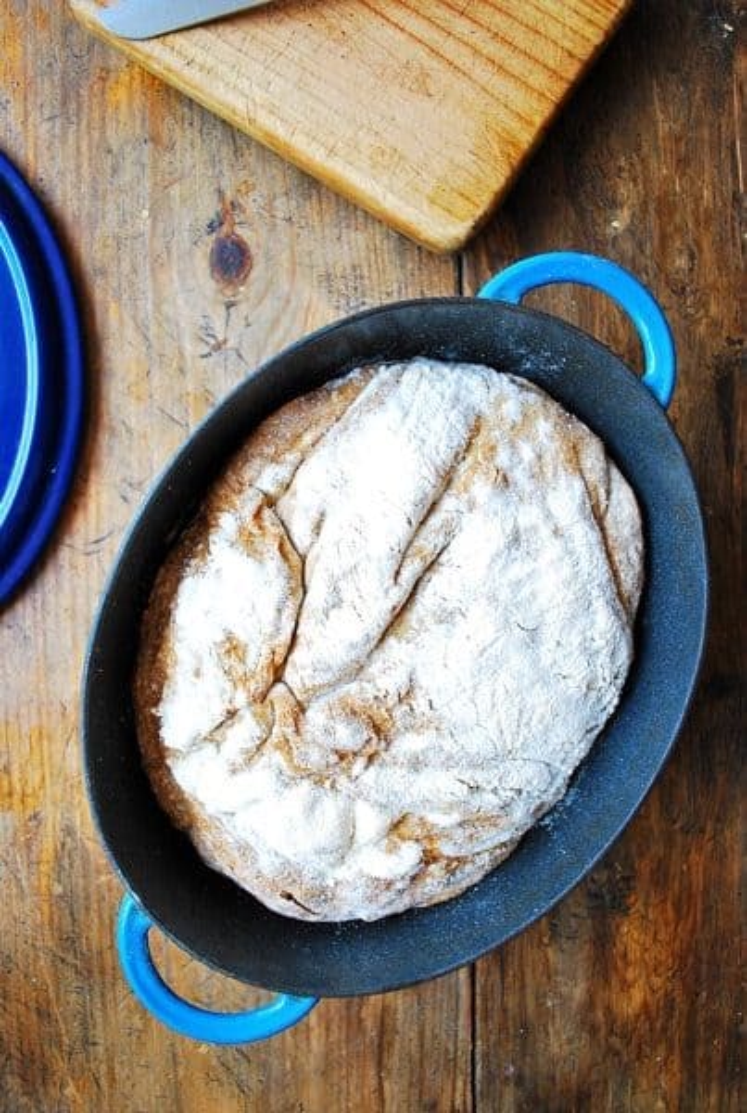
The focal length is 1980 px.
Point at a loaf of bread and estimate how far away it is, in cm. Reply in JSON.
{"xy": [386, 637], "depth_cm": 79.1}
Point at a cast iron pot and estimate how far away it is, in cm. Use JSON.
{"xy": [595, 781], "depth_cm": 84.4}
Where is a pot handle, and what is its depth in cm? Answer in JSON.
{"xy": [182, 1008], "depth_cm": 82.6}
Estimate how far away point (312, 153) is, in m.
0.86
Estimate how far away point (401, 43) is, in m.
0.86
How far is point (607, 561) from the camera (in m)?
0.81
